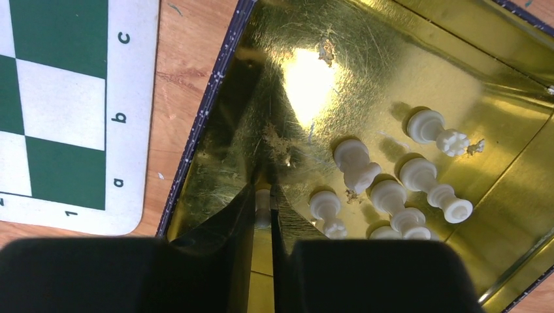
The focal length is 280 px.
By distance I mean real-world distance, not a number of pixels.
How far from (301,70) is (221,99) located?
0.131ft

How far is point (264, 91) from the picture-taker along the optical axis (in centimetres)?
13.3

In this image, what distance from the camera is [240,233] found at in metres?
0.084

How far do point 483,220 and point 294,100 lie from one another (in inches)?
5.34

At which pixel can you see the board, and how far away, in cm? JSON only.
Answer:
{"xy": [59, 97], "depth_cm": 13.1}

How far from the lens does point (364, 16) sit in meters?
0.123

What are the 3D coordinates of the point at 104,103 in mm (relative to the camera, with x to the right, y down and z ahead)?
(-81, -25, 133)

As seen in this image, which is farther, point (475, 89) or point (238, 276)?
point (475, 89)

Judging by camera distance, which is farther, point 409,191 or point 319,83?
point 409,191

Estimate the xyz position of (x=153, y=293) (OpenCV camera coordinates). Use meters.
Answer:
(-0.014, 0.016, 0.033)

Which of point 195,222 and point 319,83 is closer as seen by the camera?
point 319,83

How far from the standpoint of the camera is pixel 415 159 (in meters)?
0.154

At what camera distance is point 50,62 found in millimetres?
124

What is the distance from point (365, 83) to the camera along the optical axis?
0.445 ft

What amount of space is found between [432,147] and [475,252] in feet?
0.230

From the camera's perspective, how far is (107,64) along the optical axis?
126mm

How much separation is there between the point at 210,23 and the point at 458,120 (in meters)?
0.135

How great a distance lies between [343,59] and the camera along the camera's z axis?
130mm

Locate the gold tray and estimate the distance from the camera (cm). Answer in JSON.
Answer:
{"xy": [340, 59], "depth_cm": 13.0}
